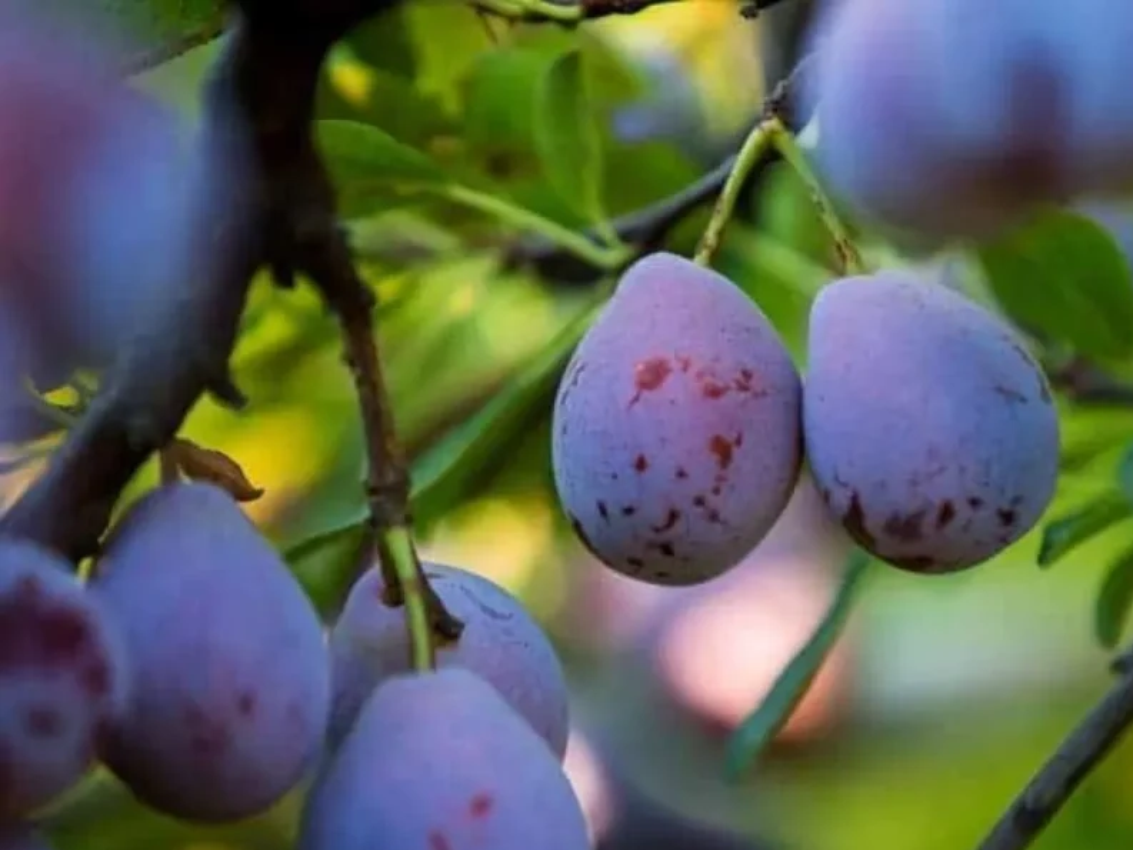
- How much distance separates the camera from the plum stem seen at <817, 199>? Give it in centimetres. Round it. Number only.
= 40
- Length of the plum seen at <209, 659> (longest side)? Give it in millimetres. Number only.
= 38
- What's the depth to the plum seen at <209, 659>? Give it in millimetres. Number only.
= 341
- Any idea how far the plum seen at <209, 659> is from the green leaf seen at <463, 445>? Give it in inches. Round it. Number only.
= 5
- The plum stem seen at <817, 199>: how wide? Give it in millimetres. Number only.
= 2
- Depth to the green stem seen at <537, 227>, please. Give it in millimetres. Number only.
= 507
